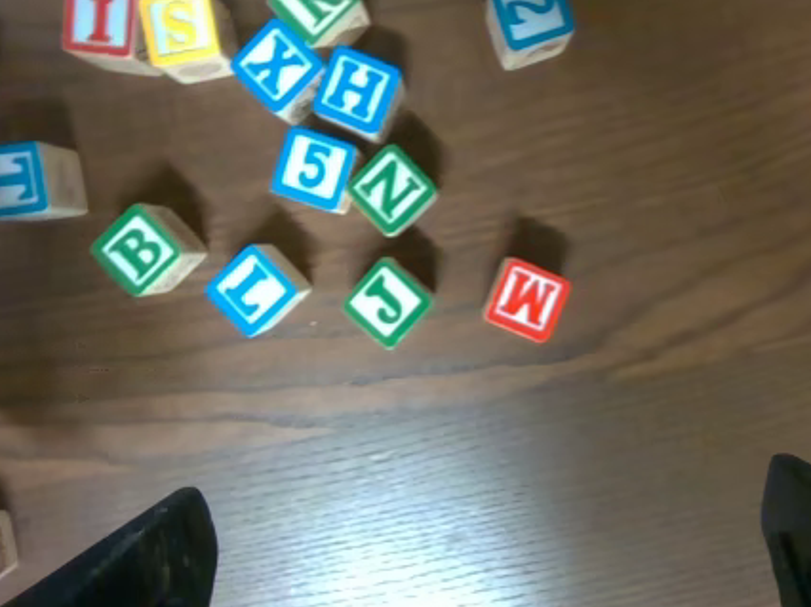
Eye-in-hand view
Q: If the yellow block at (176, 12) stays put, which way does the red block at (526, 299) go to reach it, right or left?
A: left
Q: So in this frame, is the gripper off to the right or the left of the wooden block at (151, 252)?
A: right
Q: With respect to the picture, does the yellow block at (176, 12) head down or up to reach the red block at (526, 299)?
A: down
